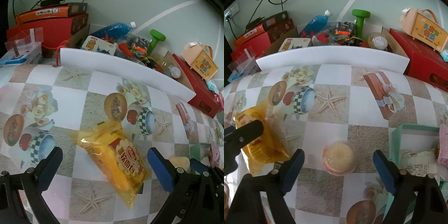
### Between the spot at (x=30, y=123) and the yellow bread packet @ (x=118, y=158), how far is it? Use inches. No need to be exact.
5 inches

### please estimate depth for the yellow bread packet @ (x=118, y=158)
Use inches. No need to be exact.
4 inches

### I want to know how far the spot at (x=149, y=202) is from the camera. Use inches. No need to be exact.
4 inches

### Depth comparison between the spot at (x=30, y=123) and the spot at (x=110, y=44): which is farther?
The spot at (x=110, y=44)

